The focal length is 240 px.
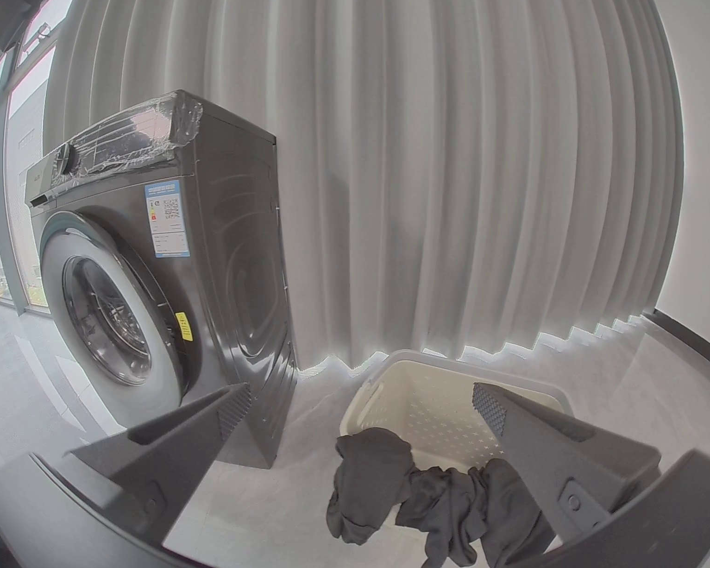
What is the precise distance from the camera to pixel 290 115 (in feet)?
1.898

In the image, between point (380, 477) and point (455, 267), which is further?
point (455, 267)

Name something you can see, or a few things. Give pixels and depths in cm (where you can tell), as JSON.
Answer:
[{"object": "basket", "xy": [436, 400], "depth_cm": 51.3}, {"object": "clothes", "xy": [436, 494]}]

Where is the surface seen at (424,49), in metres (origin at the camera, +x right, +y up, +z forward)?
(0.199, 0.678, 0.496)

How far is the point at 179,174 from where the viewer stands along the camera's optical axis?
26.5cm

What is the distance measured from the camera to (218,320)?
374 mm

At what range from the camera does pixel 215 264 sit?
1.186ft

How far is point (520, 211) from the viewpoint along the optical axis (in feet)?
2.340

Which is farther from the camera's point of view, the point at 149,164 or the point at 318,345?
the point at 318,345

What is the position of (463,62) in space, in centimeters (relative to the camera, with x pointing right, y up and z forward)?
(34.3, 69.8, 53.6)

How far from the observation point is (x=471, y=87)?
1.842 feet

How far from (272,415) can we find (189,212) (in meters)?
0.542

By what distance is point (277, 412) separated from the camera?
0.641 meters

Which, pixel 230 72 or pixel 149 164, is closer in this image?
pixel 149 164

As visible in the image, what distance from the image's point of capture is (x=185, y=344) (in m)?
0.371

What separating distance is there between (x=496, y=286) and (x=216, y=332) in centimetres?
91.5

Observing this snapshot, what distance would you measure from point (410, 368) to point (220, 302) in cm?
40.3

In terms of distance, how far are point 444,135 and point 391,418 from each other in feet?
2.673
